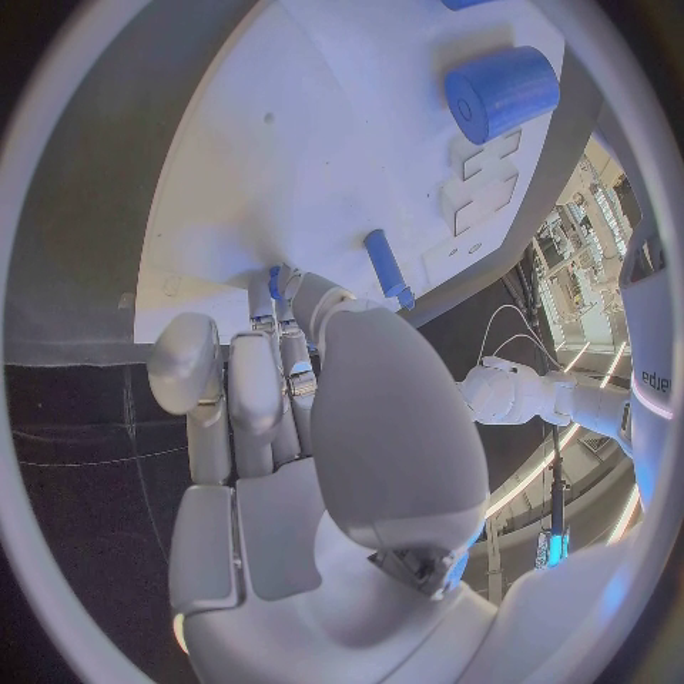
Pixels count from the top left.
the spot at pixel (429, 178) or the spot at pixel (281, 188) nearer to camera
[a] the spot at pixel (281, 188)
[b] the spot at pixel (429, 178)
a
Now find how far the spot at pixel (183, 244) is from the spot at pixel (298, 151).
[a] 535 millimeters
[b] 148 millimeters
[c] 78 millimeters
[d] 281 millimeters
c
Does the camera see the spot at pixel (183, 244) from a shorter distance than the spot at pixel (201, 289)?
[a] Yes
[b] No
a
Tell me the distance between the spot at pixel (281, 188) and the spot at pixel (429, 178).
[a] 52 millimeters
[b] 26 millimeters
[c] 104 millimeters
c
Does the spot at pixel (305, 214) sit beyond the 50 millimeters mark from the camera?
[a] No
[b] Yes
b
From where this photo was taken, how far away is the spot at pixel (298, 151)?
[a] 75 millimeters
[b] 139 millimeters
a
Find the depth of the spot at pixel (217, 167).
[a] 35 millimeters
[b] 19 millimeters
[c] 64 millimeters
c
